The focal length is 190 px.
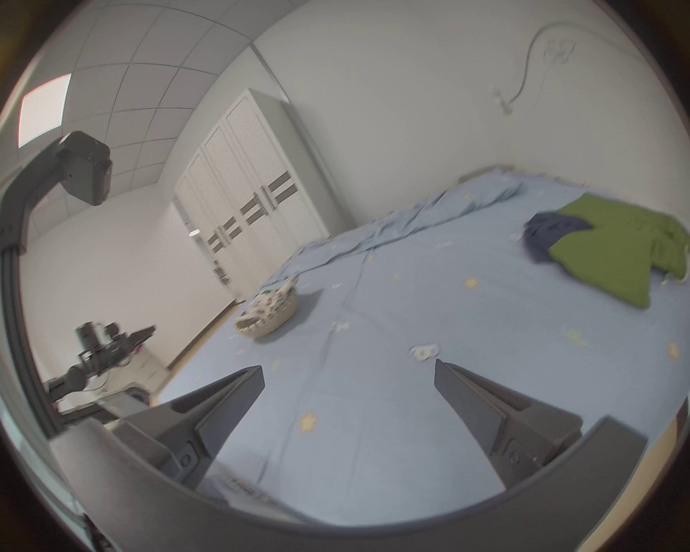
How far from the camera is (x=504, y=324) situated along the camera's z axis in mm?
243

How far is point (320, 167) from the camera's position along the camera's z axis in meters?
1.719

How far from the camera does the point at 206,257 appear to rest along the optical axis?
286.0 centimetres

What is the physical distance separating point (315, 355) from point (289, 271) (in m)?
0.836

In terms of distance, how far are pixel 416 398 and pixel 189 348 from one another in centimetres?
353.4

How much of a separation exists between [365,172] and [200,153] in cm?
172.1

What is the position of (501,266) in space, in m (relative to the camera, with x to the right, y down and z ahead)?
(0.364, -0.023, 0.351)

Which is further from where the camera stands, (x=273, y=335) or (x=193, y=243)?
(x=193, y=243)

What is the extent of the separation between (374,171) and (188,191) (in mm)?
2131

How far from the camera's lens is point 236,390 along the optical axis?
6.2 centimetres

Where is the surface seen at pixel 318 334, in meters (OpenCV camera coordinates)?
(-0.067, 0.153, 0.476)

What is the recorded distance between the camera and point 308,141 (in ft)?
5.271

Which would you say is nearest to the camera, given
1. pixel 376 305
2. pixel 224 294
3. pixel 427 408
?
pixel 427 408

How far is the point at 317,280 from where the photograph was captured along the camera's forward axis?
85.0 centimetres

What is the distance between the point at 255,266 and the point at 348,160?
1.476 meters

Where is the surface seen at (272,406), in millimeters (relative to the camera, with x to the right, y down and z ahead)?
(-146, 266, 318)

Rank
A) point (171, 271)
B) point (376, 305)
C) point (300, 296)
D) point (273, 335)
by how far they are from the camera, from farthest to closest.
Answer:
point (171, 271), point (300, 296), point (273, 335), point (376, 305)

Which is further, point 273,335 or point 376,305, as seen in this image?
point 273,335

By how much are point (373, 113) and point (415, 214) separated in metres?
1.275

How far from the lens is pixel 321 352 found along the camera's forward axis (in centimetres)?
41.3

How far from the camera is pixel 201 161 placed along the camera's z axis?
1.437 meters

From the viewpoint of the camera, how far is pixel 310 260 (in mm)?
1104

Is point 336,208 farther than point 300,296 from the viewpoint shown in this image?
Yes
